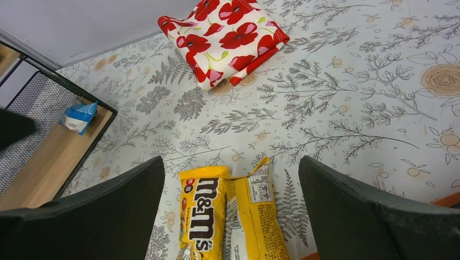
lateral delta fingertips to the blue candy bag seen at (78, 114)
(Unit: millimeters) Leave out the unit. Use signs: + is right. -273
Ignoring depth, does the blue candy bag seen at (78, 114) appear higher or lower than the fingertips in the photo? higher
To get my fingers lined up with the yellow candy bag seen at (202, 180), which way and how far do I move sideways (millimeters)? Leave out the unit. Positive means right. -35
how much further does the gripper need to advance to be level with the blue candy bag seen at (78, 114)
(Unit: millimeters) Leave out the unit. 210
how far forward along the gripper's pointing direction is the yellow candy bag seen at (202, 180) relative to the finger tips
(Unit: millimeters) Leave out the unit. 52
